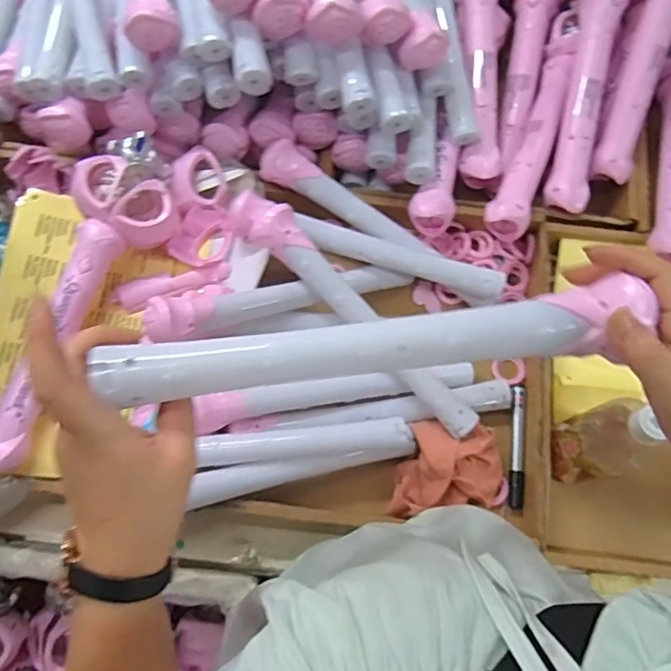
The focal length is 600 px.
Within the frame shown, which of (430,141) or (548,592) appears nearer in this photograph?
(548,592)

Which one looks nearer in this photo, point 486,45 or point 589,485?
point 589,485

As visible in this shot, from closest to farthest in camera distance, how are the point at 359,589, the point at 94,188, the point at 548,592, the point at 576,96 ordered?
the point at 359,589 → the point at 548,592 → the point at 94,188 → the point at 576,96

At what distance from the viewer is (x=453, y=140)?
0.691 m

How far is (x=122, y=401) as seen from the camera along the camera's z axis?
0.296m

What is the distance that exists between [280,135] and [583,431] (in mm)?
454

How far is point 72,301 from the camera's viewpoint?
0.604 meters

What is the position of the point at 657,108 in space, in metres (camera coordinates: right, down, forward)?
(0.405, -0.286, 0.751)

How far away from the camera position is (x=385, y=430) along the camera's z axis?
0.602 m

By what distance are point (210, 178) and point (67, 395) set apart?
18.12 inches

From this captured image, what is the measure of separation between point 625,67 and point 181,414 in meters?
0.667

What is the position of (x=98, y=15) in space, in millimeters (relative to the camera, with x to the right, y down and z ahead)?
(-256, -344, 643)

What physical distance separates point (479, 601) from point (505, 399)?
15.30 inches

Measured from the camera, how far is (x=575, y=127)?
2.252 feet

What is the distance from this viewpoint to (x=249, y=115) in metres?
0.691

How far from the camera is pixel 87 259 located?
61.4cm

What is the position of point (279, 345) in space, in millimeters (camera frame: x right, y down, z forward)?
(-29, 5, 316)

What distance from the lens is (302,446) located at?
1.959 feet

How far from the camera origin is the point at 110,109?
0.656 m

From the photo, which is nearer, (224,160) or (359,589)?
(359,589)

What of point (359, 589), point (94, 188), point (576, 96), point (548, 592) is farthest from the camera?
point (576, 96)

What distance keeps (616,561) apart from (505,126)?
0.510 meters

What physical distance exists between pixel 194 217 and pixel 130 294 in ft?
0.373
